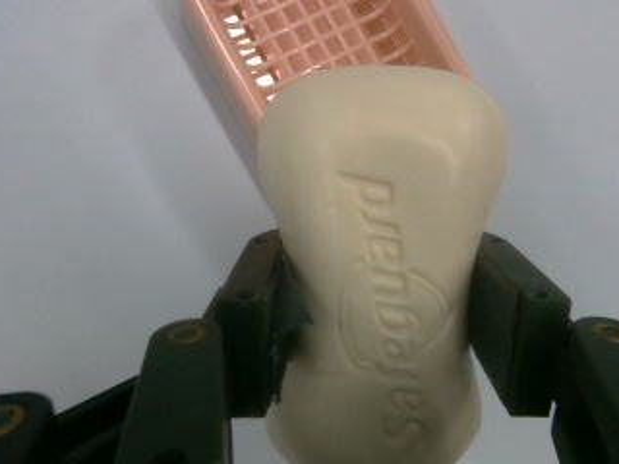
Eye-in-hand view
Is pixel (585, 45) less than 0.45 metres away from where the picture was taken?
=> yes
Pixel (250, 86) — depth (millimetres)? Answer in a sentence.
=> Measured from the camera, pixel (250, 86) is 157 millimetres away.
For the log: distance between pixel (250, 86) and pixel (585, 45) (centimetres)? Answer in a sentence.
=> The real-world distance between pixel (250, 86) and pixel (585, 45) is approximately 17.6 centimetres.
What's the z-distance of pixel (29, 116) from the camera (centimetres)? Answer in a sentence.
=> The estimated depth of pixel (29, 116) from the camera is 17.9 centimetres.
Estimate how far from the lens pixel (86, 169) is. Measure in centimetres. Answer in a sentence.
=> The camera sees pixel (86, 169) at a depth of 18.0 centimetres.
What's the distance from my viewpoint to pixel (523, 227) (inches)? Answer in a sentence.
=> The z-distance from the camera to pixel (523, 227) is 7.7 inches.
